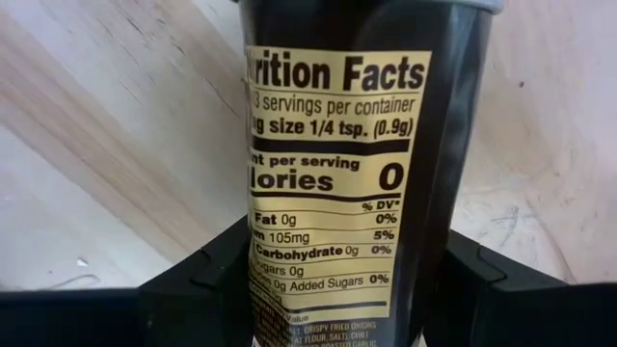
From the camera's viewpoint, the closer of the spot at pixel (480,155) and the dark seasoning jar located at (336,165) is the dark seasoning jar located at (336,165).
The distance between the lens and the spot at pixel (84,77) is 10 cm.
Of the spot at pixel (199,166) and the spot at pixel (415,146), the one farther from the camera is the spot at pixel (199,166).
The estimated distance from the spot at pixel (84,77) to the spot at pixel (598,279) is 19 cm.
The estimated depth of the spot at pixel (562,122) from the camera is 10 cm.
